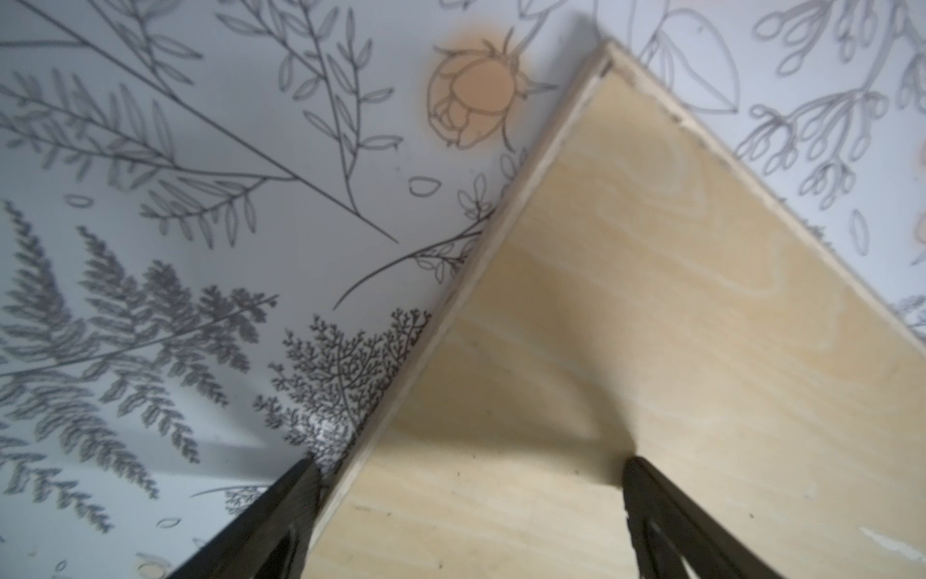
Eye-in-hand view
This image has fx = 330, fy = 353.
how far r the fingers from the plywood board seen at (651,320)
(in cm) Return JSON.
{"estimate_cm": 6.5}
